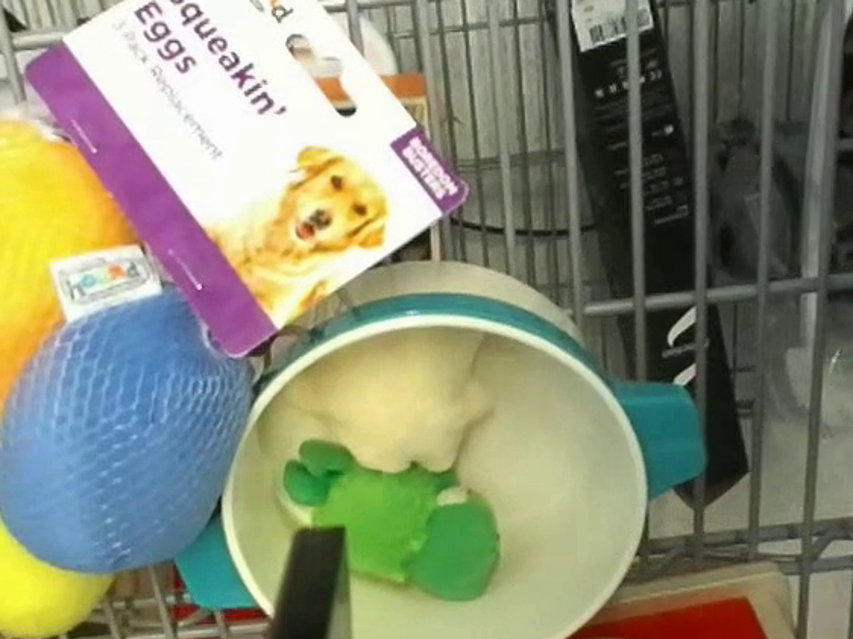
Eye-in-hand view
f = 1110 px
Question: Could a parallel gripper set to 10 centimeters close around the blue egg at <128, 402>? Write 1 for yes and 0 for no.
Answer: 1

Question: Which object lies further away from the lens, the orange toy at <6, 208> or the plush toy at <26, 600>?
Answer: The plush toy.

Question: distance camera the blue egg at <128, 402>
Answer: Around 10.7 inches.

